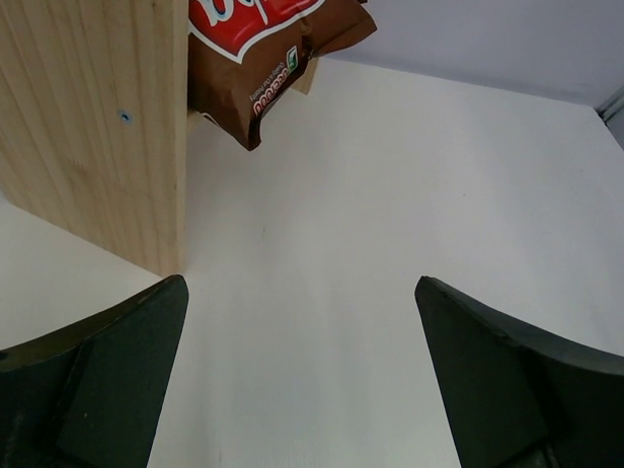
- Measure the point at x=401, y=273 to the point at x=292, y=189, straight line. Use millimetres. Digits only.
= 178
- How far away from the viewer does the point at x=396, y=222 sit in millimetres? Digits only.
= 541
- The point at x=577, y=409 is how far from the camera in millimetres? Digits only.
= 63
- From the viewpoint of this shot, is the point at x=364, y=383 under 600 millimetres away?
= Yes
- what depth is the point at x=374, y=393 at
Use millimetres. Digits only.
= 407
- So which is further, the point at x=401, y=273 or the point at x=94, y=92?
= point at x=401, y=273
